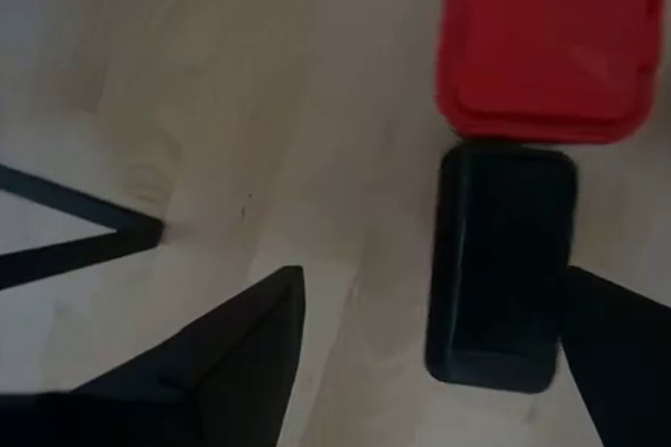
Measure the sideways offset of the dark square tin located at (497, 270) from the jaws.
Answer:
Right by 1.5 centimeters
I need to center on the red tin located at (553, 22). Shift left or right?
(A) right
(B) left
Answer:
(A) right
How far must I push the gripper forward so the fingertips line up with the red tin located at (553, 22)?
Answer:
1.7 centimeters
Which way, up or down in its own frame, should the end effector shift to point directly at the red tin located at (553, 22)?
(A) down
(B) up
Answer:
(B) up
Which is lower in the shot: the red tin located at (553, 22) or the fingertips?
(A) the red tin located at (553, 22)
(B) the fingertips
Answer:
(B) the fingertips
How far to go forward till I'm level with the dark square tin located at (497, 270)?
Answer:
0.6 centimeters
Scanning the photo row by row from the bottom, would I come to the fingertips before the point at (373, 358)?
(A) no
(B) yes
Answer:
(A) no
